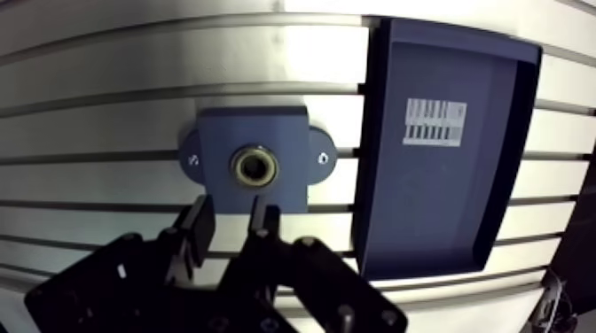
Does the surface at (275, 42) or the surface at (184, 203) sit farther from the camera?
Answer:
surface at (184, 203)
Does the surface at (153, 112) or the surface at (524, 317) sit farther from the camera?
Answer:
surface at (524, 317)
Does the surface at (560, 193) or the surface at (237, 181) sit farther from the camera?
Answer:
surface at (560, 193)
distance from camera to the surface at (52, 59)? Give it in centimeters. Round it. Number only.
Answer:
21
